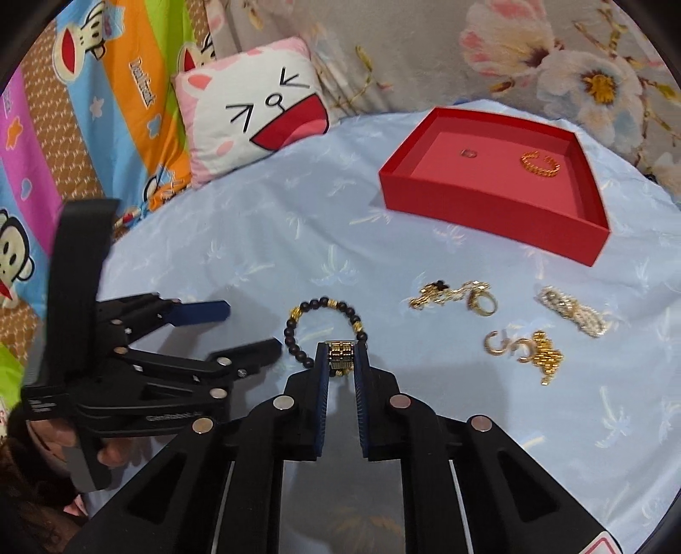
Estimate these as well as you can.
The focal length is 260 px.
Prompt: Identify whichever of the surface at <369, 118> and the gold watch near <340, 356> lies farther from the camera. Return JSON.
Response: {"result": "surface at <369, 118>"}

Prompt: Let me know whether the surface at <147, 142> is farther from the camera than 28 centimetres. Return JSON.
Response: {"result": true}

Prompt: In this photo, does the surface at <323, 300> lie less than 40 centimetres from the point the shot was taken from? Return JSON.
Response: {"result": true}

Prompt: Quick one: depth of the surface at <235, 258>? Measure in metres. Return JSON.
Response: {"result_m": 0.279}

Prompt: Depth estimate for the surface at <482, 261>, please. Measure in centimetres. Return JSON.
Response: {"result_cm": 20.7}

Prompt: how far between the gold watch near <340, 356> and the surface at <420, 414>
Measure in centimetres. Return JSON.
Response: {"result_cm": 6.9}

